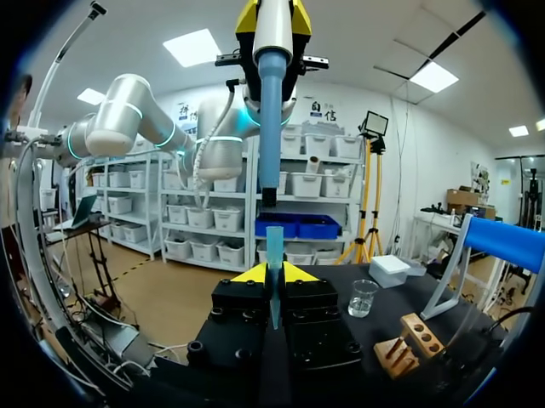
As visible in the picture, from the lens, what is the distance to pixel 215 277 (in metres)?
1.812

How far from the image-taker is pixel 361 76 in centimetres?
186.1

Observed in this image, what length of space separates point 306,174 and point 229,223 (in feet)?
3.061

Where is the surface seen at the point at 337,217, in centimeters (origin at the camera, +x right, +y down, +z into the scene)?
(82.5, 25.3, 230.4)

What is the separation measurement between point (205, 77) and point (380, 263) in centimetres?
291.3

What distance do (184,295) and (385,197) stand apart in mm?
2752

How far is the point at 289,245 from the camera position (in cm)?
206.8

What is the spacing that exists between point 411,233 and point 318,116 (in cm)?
231.0

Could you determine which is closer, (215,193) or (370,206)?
(215,193)

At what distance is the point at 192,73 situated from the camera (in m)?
1.912

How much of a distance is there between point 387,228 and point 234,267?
215.4 centimetres

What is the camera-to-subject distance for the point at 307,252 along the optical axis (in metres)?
1.978

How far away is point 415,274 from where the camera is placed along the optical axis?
44.3cm

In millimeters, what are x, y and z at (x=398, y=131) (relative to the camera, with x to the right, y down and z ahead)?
(1894, -1034, 2156)

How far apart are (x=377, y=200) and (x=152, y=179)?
290.2 centimetres

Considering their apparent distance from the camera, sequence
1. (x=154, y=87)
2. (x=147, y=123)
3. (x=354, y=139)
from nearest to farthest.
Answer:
(x=147, y=123)
(x=354, y=139)
(x=154, y=87)

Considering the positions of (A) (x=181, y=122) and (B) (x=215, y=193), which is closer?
(B) (x=215, y=193)

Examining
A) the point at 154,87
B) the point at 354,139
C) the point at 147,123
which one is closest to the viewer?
the point at 147,123

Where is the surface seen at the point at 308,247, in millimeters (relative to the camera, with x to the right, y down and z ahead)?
(387, 589, 2057)

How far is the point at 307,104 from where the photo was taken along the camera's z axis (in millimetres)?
2219

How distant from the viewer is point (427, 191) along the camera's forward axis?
2.181 meters

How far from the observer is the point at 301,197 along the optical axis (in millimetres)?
1757

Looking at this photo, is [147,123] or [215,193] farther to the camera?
[215,193]
